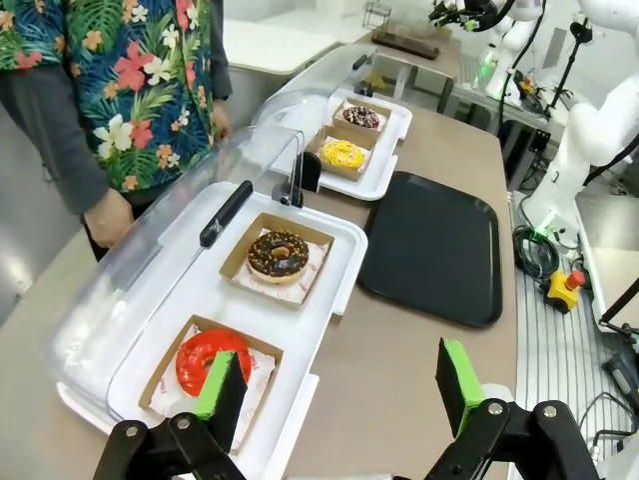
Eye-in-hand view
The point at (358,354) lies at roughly 47.5 centimetres from the camera.
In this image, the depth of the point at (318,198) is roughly 67.8 centimetres.
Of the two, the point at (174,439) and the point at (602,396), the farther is the point at (602,396).
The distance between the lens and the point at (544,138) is 162.7 centimetres.
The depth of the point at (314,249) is 57.4 centimetres.
